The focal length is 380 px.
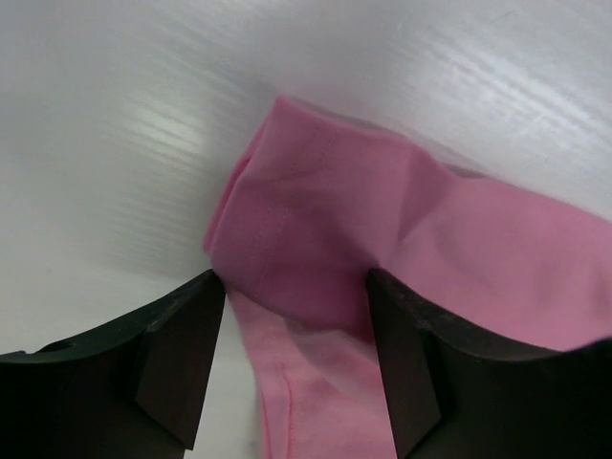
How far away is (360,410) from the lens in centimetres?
17.9

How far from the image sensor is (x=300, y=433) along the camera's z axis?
18.7 centimetres

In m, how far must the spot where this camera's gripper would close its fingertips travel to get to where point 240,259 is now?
0.023

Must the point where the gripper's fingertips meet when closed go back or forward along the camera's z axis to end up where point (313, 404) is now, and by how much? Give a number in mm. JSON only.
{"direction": "forward", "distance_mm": 29}

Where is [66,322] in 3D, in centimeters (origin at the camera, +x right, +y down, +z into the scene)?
(-10.5, 3.8, 16.0)

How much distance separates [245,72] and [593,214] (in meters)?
0.133

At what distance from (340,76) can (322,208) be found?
0.140ft

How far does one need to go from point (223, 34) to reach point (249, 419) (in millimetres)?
171

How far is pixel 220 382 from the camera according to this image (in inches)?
6.90

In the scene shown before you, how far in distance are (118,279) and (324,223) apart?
0.286 ft

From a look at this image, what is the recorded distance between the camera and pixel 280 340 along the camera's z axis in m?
0.163

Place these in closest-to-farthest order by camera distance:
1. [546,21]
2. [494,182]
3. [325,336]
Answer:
[546,21] < [494,182] < [325,336]

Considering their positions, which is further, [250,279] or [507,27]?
[250,279]

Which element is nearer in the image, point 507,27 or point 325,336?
point 507,27

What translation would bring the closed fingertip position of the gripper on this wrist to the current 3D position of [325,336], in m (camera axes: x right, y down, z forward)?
(0.013, 0.025, 0.004)

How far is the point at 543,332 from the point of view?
15.9cm

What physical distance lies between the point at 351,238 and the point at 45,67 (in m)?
0.111

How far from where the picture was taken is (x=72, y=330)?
0.162 metres

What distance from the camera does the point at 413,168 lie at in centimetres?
12.5

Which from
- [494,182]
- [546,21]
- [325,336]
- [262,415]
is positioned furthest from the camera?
[262,415]

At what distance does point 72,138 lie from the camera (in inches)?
4.86

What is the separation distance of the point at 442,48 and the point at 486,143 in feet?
0.114

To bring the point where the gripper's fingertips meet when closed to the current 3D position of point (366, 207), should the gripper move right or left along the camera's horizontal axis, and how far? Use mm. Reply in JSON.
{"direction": "right", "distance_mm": 26}

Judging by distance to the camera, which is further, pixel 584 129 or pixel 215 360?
pixel 215 360

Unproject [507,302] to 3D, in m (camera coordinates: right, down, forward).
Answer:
(0.082, 0.028, 0.153)

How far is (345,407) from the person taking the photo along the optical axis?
17.9cm

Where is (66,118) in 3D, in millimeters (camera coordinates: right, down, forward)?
(-79, -38, 120)
